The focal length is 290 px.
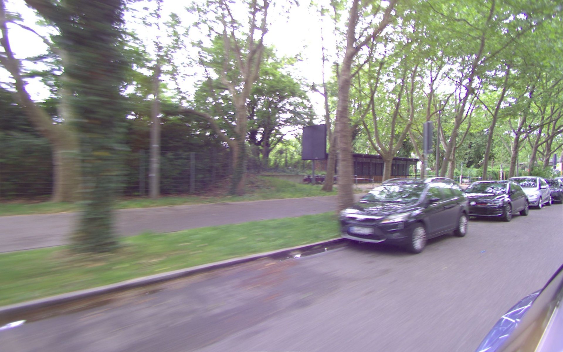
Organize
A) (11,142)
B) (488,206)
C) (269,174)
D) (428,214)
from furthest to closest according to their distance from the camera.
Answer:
(269,174) → (11,142) → (488,206) → (428,214)

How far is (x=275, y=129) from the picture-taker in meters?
30.0

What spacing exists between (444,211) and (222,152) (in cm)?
1459

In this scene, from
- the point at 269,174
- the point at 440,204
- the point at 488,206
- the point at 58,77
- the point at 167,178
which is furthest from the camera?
the point at 269,174

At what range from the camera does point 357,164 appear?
35578 millimetres

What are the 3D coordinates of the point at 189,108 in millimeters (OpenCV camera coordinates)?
(-4602, -3203, 15199)

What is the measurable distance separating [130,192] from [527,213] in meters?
17.4

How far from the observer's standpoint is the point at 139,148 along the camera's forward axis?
1536 centimetres

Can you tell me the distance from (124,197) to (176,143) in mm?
4216

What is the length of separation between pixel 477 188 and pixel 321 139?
12735 millimetres

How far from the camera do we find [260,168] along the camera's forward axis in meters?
26.5

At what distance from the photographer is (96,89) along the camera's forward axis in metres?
4.63

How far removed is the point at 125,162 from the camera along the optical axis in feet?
45.6

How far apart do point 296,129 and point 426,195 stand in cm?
2878

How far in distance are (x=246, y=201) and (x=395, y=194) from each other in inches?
295

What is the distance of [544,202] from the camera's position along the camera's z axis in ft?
47.3

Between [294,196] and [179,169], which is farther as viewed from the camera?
[294,196]

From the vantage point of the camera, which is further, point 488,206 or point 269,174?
point 269,174

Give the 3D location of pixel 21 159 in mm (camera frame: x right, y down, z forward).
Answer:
(-9783, -493, 11104)

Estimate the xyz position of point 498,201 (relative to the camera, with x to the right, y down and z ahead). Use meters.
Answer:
(7.80, 0.99, 10.28)

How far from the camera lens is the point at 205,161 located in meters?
16.9

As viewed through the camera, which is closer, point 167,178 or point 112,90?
point 112,90

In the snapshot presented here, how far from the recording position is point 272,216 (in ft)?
32.5
